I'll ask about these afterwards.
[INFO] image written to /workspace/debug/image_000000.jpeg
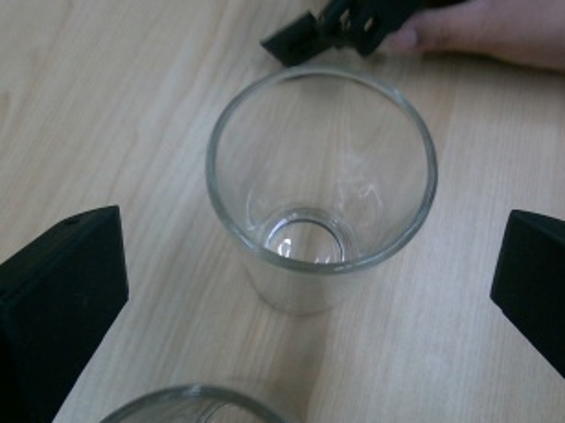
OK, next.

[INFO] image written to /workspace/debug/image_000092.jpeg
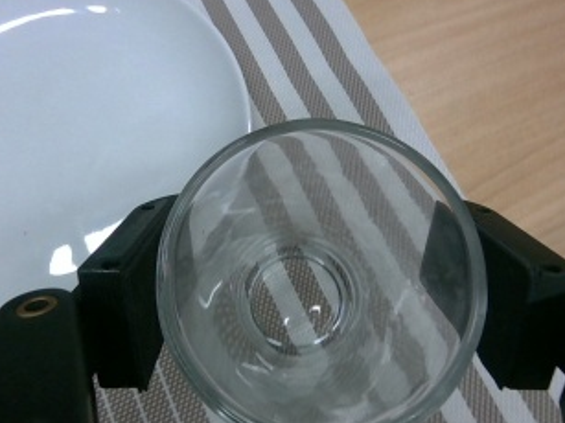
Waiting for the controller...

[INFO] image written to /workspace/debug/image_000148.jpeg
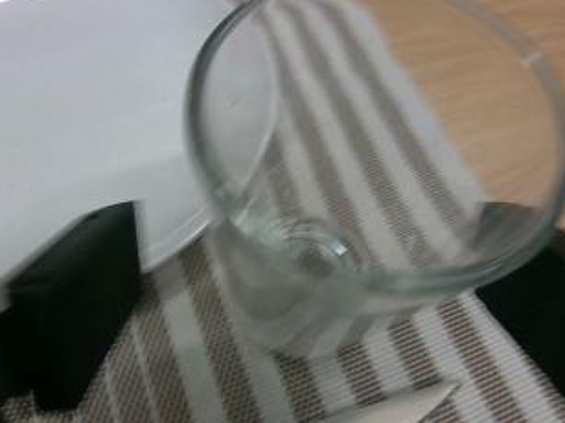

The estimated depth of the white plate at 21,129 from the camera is 0.18 m.
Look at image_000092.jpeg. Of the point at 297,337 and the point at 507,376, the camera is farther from the point at 297,337.
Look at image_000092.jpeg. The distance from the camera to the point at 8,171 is 0.20 m.
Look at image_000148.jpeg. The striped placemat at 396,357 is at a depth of 0.15 m.
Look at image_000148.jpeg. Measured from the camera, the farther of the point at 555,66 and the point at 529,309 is the point at 555,66.
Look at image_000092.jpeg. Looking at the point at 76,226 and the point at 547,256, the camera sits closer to the point at 547,256.
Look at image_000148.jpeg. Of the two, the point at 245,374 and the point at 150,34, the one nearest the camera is the point at 245,374.
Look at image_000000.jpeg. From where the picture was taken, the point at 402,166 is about 0.13 m away.
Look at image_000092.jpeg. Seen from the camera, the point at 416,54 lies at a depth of 0.22 m.
